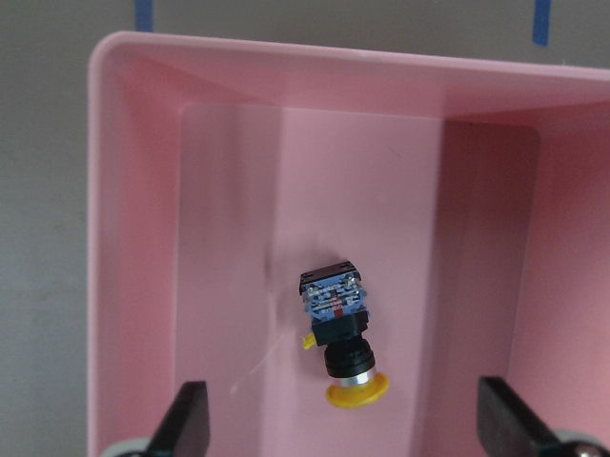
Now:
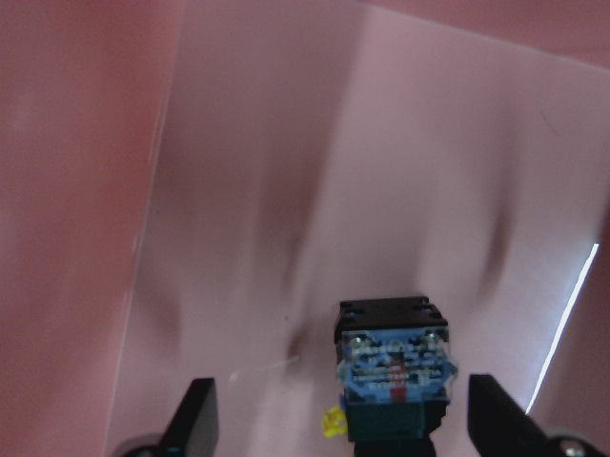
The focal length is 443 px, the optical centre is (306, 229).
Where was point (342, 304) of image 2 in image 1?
[301, 275]
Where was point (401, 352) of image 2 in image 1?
[335, 289]
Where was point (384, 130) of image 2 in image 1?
[304, 173]
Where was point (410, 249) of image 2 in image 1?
[333, 236]
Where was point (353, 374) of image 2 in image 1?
[311, 307]
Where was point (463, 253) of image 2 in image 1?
[363, 232]
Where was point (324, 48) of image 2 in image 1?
[262, 135]
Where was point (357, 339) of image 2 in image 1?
[310, 288]
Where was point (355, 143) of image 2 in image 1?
[290, 183]
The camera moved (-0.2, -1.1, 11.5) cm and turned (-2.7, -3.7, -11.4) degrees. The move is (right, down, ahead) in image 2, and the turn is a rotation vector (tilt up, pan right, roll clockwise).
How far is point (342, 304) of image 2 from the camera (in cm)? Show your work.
Match in image 1: (301, 275)
Lens distortion: small
Corrected for the turn = (301, 275) rotated by (2.7, 3.7, 11.4) degrees = (323, 255)
Parallax in y = 255 − 304 = -49 px
Pixels from centre = 255 − 229 = 26 px
Depth = (focal length × move down − pixels from centre × move ahead) / parallax = (443 × (-1.1) − 26 × 11.5) / (-49) = (-487.3 − 299) / (-49) = -786.3 / (-49) = 16.0 cm
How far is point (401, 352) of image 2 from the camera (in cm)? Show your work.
Match in image 1: (335, 289)
Lens distortion: small
Corrected for the turn = (335, 289) rotated by (2.7, 3.7, 11.4) degrees = (353, 276)
Parallax in y = 276 − 352 = -76 px
Pixels from centre = 276 − 229 = 47 px
Depth = (focal length × move down − pixels from centre × move ahead) / parallax = (443 × (-1.1) − 47 × 11.5) / (-76) = (-487.3 − 540.5) / (-76) = -1027.8 / (-76) = 13.5 cm
